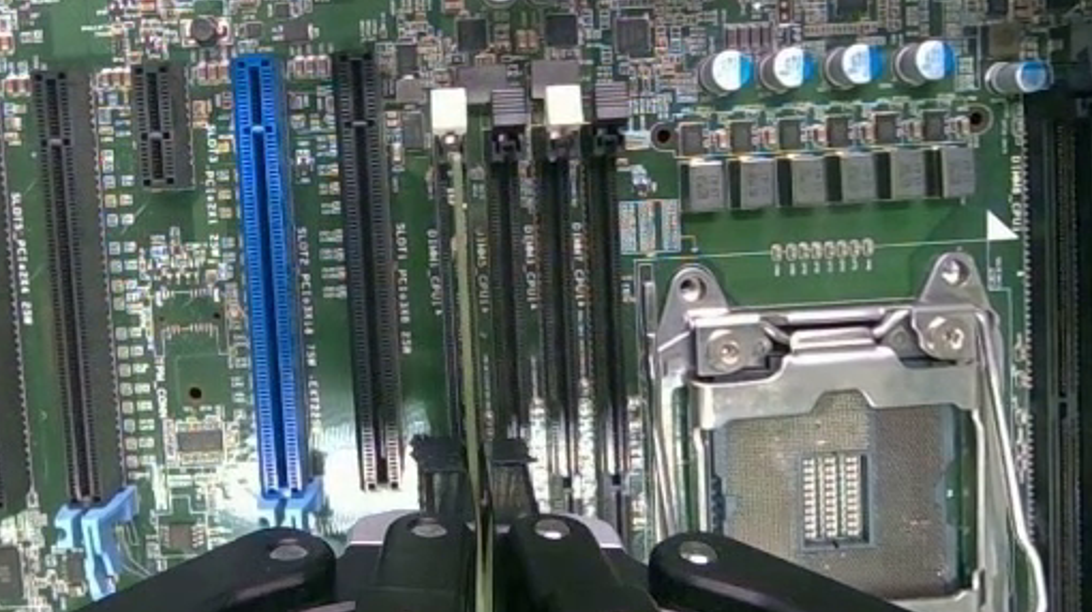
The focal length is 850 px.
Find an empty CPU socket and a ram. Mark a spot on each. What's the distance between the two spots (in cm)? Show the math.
Empty CPU socket: at (829, 476), depth: about 17.7 cm
Ram: at (465, 328), depth: about 17.5 cm
Gap in the image plane: about 8.3 cm
Depth gap = 17.7 - 17.5 = 0.2 cm
Straight-line distance = sqrt(gap in the image plane^2 + depth gap^2) = sqrt(8.3^2 + 0.2^2) = 8.3 cm
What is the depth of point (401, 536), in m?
0.106
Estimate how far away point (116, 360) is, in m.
0.179
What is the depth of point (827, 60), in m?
0.173
